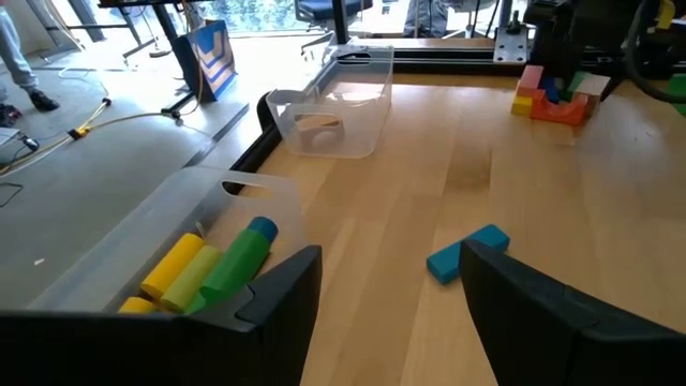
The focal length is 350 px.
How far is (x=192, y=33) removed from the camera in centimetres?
245.2

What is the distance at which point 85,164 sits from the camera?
7.204 ft

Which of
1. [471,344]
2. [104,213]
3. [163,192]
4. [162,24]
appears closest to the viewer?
[471,344]

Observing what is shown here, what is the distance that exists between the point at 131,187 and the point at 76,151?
0.759 m

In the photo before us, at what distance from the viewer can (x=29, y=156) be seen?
235.4 centimetres

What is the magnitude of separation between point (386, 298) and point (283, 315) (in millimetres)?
247

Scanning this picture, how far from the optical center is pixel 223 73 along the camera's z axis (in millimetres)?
2770

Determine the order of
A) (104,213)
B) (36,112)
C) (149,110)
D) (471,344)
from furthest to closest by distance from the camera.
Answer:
(36,112), (149,110), (104,213), (471,344)

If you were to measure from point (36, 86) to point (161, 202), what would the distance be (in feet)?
12.992

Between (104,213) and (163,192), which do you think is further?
(104,213)

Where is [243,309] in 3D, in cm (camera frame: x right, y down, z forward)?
(-1.8, 2.0, 6.1)

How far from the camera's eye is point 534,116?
1.539ft

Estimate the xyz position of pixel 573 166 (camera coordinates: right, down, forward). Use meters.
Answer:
(0.259, -0.034, 0.391)

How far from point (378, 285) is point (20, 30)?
5.054 m

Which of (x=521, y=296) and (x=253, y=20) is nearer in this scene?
(x=521, y=296)

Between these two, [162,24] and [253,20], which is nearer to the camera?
[162,24]

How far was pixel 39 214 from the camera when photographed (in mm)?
1869

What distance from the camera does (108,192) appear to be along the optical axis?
1941mm

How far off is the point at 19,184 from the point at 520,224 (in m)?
2.806

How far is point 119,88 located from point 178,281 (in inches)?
137.11

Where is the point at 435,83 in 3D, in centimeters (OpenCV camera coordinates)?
(15.1, -19.1, 58.2)

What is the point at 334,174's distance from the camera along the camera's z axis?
17.10 inches

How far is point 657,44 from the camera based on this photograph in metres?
0.347
